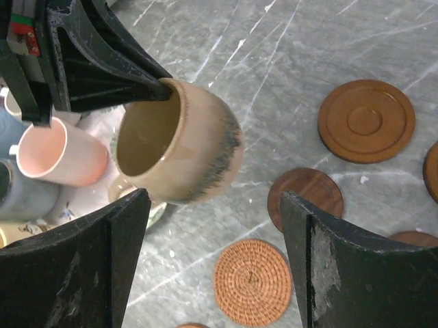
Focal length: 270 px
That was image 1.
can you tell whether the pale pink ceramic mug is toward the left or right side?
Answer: Left.
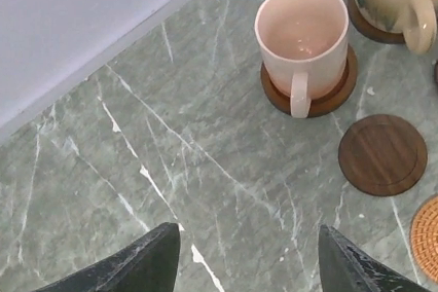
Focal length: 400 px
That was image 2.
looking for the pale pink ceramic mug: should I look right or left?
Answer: Right.
